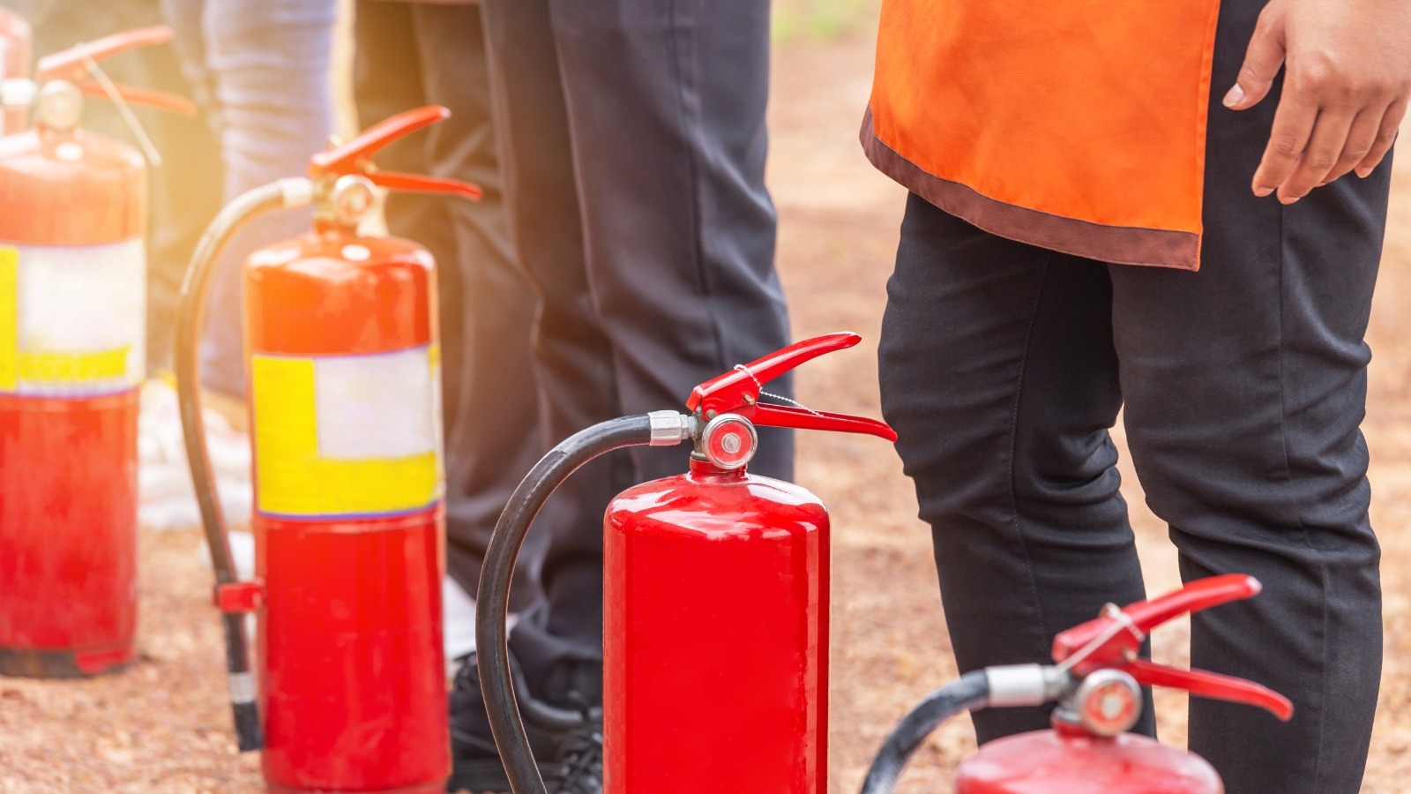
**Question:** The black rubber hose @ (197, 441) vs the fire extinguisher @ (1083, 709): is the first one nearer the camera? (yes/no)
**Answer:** no

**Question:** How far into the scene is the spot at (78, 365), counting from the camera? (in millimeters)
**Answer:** approximately 2315 mm

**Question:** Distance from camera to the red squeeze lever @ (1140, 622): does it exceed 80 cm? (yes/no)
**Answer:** yes

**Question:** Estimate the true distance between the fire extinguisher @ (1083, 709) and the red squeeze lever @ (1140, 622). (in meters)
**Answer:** approximately 0.059 m

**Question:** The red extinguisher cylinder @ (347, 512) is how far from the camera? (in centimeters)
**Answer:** approximately 201.6 cm

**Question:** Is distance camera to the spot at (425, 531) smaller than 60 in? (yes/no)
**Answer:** no

